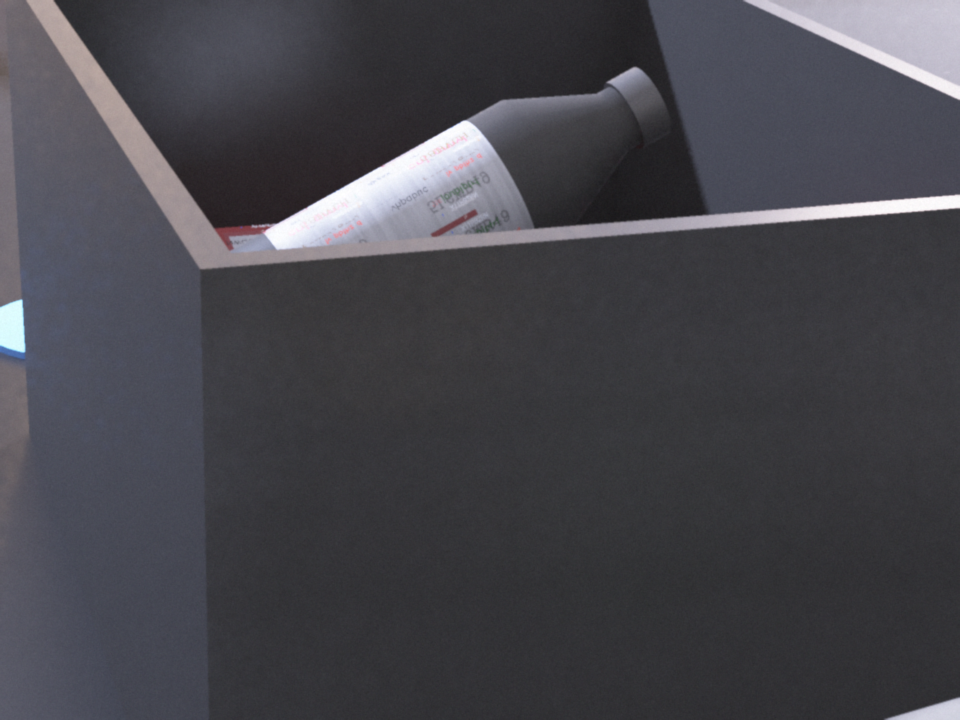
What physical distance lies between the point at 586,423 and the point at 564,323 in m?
0.032

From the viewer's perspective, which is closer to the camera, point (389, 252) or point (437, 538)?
point (389, 252)

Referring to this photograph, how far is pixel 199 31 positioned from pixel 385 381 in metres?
0.391

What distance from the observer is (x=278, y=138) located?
89.9 cm

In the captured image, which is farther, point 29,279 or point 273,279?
point 29,279

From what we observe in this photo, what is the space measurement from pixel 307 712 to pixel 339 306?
12.2 cm

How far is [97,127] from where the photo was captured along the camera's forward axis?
24.81 inches

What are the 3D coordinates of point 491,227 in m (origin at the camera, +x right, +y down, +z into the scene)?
(0.004, -0.051, 0.750)

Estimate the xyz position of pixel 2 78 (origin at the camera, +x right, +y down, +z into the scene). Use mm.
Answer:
(-373, -220, 1531)

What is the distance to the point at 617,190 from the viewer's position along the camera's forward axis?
3.177 feet

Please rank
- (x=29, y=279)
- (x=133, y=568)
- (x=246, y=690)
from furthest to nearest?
1. (x=29, y=279)
2. (x=133, y=568)
3. (x=246, y=690)

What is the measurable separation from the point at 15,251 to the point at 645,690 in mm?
674

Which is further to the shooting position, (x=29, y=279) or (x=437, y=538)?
(x=29, y=279)

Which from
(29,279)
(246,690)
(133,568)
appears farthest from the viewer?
(29,279)

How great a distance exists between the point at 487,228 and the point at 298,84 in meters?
0.183

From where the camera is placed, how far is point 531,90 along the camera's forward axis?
933 mm

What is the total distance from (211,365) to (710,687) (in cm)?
19.5

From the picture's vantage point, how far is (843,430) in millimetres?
578

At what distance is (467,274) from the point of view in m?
0.518

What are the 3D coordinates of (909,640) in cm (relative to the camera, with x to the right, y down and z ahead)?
(13.5, 8.8, 61.8)

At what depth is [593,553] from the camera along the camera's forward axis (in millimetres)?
564

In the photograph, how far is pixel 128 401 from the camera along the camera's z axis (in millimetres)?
624

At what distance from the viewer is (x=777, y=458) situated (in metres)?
0.574
